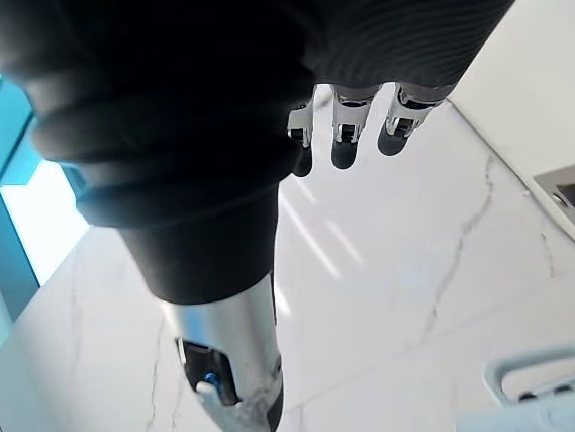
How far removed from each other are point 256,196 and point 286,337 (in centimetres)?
65.9

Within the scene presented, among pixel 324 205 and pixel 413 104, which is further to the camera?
pixel 324 205

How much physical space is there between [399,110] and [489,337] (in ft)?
1.728

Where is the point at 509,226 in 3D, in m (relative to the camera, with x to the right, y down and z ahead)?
(0.390, 0.018, 0.554)

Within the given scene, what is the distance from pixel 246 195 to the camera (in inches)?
2.38

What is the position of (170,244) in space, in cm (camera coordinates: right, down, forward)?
(-2.5, 0.6, 6.3)

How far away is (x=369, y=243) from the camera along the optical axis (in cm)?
63.6

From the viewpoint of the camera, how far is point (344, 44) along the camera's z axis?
78 mm

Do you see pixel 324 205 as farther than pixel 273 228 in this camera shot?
Yes

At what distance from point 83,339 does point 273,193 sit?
99.5 centimetres

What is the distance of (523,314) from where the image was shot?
511 millimetres

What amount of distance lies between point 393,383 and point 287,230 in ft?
1.213

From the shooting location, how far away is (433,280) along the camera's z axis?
57.7cm

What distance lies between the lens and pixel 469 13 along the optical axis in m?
0.075

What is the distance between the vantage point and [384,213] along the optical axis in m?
0.638

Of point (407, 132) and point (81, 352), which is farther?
point (81, 352)

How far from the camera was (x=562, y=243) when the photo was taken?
517mm

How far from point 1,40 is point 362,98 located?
12.1cm

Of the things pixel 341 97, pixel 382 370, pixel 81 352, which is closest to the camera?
pixel 341 97

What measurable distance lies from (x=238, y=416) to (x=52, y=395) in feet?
3.654

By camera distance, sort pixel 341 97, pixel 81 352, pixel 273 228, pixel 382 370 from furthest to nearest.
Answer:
1. pixel 81 352
2. pixel 382 370
3. pixel 341 97
4. pixel 273 228

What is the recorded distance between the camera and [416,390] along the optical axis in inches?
21.42

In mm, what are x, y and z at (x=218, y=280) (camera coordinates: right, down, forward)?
(-16, 15, 68)
